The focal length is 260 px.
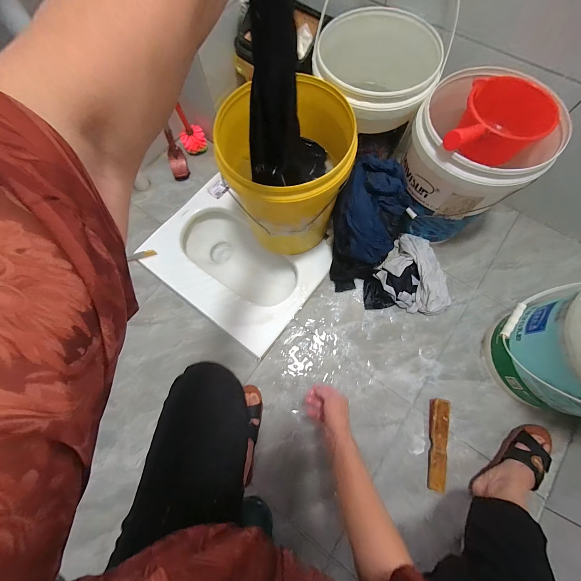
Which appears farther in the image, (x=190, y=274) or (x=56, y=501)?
(x=190, y=274)

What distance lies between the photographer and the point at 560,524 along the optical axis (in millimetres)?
544

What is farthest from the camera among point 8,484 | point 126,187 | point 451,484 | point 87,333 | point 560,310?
point 451,484

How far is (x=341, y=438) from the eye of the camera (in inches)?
17.81

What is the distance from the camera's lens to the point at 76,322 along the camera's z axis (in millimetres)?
111

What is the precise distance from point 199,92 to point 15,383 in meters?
1.056

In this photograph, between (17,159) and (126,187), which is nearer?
(17,159)

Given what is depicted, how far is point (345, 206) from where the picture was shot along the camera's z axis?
2.249ft

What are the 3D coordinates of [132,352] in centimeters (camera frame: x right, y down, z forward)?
(-44.6, 17.4, 73.9)

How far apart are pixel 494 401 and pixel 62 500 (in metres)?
0.894

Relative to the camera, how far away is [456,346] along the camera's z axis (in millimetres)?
748

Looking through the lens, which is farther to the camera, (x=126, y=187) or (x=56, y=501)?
(x=126, y=187)

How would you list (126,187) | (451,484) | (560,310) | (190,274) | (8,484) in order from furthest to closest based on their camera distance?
(190,274), (451,484), (560,310), (126,187), (8,484)

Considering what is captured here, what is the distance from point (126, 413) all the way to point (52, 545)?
28.95 inches

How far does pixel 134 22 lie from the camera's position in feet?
0.439

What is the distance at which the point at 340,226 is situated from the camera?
2.314ft

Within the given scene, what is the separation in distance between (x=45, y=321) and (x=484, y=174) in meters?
0.687

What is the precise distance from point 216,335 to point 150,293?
245mm

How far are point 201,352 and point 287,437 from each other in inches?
13.24

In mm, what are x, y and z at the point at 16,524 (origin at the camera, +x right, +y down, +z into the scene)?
(-93, 79, 89)

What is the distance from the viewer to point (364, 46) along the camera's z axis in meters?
0.724

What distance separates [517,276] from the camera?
79.1 cm

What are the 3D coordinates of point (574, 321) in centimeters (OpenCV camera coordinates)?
(52.3, 5.7, 48.4)
